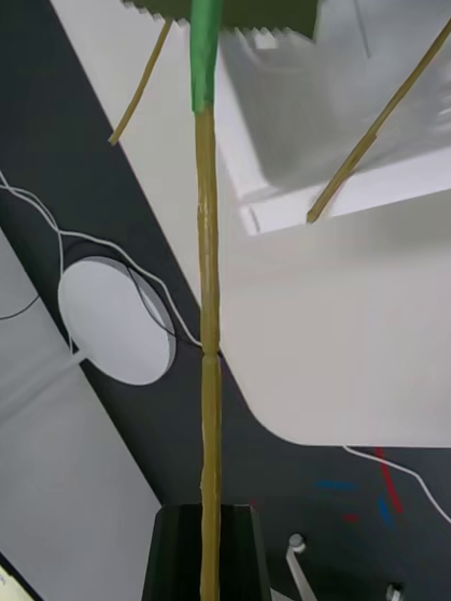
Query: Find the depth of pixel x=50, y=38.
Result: The camera is 1245 mm from pixel x=50, y=38.
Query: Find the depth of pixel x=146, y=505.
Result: The camera is 2042 mm from pixel x=146, y=505.
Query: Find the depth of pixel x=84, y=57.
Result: The camera is 333 mm from pixel x=84, y=57.
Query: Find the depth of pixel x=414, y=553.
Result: The camera is 1469 mm from pixel x=414, y=553.
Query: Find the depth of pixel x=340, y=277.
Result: The camera is 316 mm from pixel x=340, y=277.
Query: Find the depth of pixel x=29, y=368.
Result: The camera is 1668 mm from pixel x=29, y=368.
